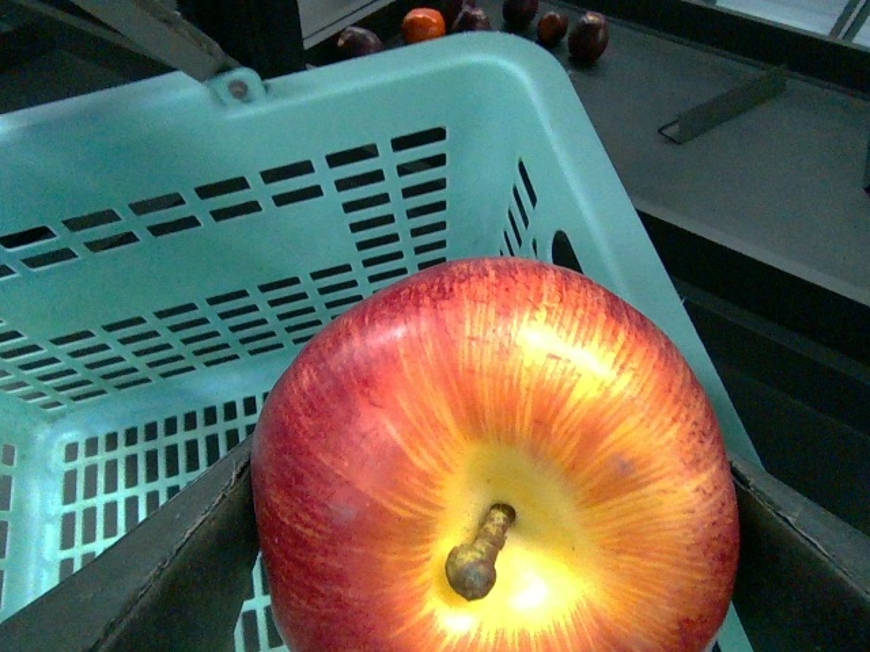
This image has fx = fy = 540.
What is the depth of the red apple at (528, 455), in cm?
7.7
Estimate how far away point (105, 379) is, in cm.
32.4
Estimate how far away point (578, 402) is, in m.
0.068
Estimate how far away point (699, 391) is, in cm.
7.7
